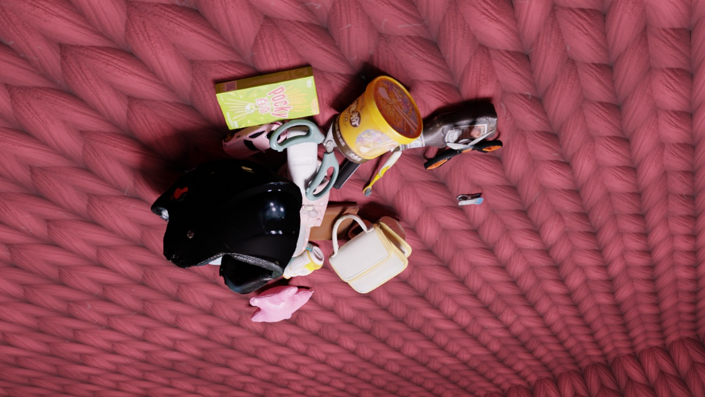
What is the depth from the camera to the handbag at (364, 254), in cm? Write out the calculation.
Edge pixels: (330, 255), (409, 255)
Actual size across the line of sight ≈ 17.4 cm
Size in pixels = 409 - 330 = 79 px
Focal length ≈ 560 px
Depth = focal length · actual size / size in pixels = 560 · 17.4 / 79 = 123.3 cm
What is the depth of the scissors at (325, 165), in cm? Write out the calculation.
Edge pixels: (282, 123), (330, 190)
Actual size across the line of sight ≈ 14.5 cm
Size in pixels = √((330 - 282)² + (190 - 123)²) = 82 px
Depth = focal length · actual size / size in pixels = 560 · 14.5 / 82 = 99.0 cm
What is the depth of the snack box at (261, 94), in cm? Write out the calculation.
Edge pixels: (219, 106), (316, 88)
Actual size across the line of sight ≈ 16.0 cm
Size in pixels = √((316 - 219)² + (106 - 88)²) = 99 px
Depth = focal length · actual size / size in pixels = 560 · 16.0 / 99 = 90.5 cm
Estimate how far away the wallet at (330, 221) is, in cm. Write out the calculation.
Edge pixels: (309, 239), (357, 203)
Actual size across the line of sight ≈ 13.3 cm
Size in pixels = √((357 - 309)² + (239 - 203)²) = 60 px
Depth = focal length · actual size / size in pixels = 560 · 13.3 / 60 = 124.1 cm
